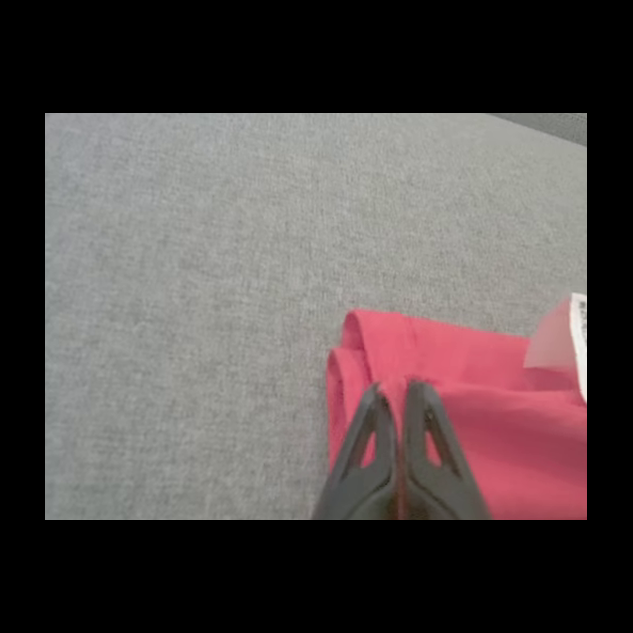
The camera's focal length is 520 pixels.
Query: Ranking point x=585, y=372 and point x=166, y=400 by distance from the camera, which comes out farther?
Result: It would be point x=166, y=400.
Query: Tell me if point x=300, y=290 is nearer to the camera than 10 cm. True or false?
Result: False
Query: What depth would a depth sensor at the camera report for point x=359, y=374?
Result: It's roughly 14.5 cm from the lens.
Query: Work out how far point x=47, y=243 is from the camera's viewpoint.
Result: Maybe 16.6 cm.
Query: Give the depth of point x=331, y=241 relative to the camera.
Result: Roughly 19.3 cm.
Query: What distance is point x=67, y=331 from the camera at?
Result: Somewhere near 14.7 cm.
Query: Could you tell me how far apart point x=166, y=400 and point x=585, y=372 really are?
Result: Roughly 10.4 cm.
